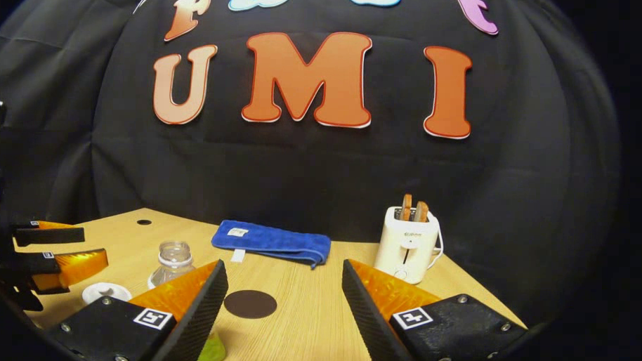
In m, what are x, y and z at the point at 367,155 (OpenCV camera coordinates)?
(0.121, -0.070, 0.569)

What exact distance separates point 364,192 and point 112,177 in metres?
0.950

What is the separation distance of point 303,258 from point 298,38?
25.83 inches

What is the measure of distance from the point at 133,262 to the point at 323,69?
72.2 centimetres

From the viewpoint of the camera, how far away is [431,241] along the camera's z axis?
390 millimetres

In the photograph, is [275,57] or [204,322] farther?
[275,57]

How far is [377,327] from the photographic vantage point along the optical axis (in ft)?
0.256

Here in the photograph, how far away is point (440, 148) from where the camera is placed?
535mm

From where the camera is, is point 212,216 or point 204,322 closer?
point 204,322

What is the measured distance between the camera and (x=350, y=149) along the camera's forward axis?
0.570m

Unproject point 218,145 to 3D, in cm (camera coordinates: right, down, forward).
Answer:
(-30.4, -11.6, 61.5)

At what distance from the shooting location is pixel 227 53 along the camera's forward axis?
21.67 inches

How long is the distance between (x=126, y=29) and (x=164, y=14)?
0.285 m

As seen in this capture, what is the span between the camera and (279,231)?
62.3 centimetres

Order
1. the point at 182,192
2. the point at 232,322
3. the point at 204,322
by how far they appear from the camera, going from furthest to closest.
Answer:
1. the point at 182,192
2. the point at 232,322
3. the point at 204,322

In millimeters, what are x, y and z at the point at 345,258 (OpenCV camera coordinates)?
(70, 228, 557)

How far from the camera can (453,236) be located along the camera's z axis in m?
0.576

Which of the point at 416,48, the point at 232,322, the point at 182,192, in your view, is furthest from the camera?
the point at 182,192

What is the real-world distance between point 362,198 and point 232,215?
39.3cm

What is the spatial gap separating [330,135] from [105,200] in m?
0.970

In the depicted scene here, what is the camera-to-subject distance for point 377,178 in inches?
22.86

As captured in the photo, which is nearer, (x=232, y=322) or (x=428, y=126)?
(x=232, y=322)

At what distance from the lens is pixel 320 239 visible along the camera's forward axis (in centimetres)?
58.8
